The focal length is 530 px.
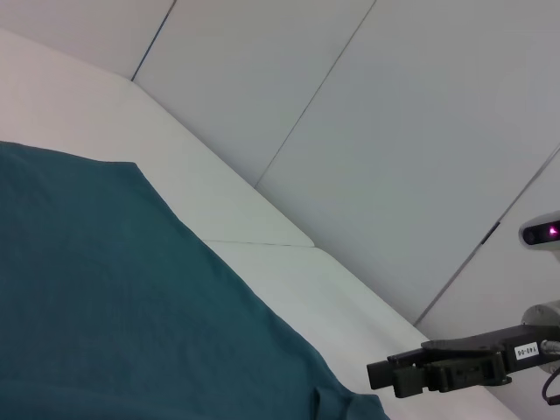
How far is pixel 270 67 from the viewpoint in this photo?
1.021 meters

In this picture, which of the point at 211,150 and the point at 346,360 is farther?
the point at 211,150

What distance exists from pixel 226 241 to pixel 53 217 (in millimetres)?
244

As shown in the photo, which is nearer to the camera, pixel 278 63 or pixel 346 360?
pixel 346 360

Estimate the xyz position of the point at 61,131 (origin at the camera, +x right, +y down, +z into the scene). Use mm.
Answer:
(-264, -102, 668)

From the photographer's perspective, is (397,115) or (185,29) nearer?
(397,115)

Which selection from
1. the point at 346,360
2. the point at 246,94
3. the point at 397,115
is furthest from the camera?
the point at 246,94

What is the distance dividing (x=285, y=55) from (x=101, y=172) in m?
0.516

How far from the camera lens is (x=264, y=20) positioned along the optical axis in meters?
1.029

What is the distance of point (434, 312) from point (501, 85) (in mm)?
362

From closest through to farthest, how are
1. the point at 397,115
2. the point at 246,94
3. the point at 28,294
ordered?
the point at 28,294, the point at 397,115, the point at 246,94

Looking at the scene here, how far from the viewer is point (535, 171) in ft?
2.558

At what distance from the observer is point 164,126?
999 millimetres

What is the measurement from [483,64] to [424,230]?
0.270m

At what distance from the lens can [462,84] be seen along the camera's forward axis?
33.07 inches

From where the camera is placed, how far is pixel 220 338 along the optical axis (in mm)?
453

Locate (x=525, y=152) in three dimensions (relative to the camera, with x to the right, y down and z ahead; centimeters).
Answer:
(36.8, -8.9, 78.8)

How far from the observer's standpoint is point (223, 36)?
3.519ft

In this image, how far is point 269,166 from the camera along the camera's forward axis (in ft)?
3.332

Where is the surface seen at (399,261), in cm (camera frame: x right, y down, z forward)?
(20.5, 7.8, 87.3)

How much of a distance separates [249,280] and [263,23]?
0.613 meters

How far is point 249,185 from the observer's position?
99.4 cm

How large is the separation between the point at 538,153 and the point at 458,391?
1.179 ft
